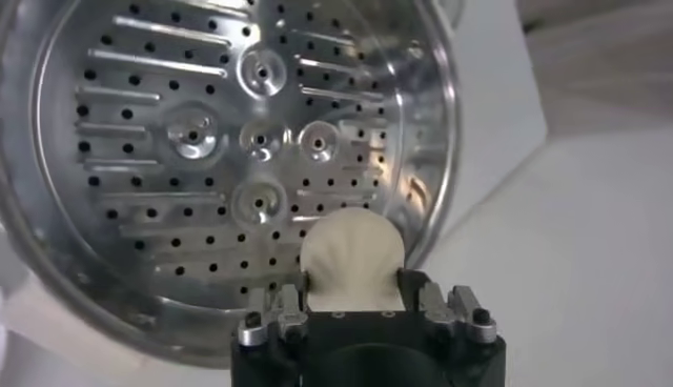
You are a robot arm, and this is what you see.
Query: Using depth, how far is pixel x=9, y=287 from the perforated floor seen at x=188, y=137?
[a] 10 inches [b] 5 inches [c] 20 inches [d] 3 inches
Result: [b]
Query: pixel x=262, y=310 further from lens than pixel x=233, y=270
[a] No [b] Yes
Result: [a]
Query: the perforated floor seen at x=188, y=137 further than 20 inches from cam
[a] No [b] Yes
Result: [a]
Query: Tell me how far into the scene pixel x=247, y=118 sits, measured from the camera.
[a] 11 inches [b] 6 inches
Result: [a]
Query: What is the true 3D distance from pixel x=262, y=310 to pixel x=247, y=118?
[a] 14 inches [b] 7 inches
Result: [b]
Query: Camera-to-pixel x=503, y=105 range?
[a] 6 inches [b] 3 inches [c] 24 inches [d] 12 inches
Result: [c]
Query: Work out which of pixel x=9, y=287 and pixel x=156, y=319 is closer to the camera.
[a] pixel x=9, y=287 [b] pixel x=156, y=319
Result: [a]
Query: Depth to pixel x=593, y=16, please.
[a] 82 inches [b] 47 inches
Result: [b]
